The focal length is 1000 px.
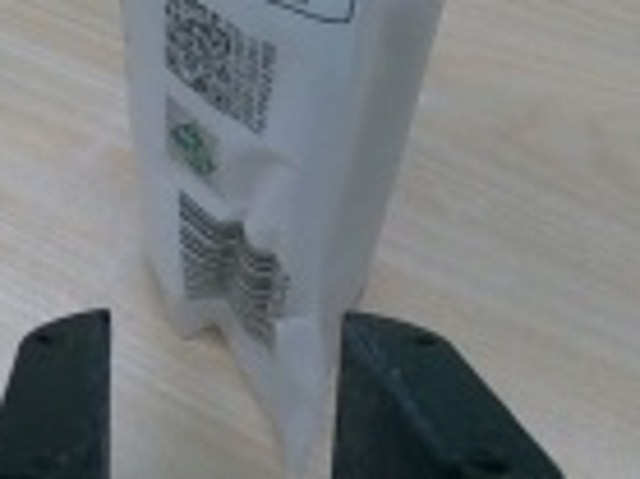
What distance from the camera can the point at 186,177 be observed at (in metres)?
0.156

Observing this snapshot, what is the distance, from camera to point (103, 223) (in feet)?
0.705

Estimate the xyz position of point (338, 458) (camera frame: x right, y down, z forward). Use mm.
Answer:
(2, 23, 107)

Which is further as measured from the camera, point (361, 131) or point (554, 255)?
point (554, 255)

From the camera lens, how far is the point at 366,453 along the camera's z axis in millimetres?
94

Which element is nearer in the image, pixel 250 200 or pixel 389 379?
pixel 389 379

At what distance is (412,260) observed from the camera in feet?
0.718

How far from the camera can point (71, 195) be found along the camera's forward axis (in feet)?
0.720

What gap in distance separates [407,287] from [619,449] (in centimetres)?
5.1

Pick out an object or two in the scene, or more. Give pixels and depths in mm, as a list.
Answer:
- pouch (306, 34): 122 mm

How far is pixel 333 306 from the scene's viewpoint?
0.163 meters

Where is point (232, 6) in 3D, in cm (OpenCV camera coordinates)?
(-1.1, -2.8, 12.6)

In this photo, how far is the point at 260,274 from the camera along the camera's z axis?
0.518 ft

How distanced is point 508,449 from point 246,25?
6.7 cm

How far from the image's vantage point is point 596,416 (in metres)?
0.198

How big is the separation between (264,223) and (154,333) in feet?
0.197
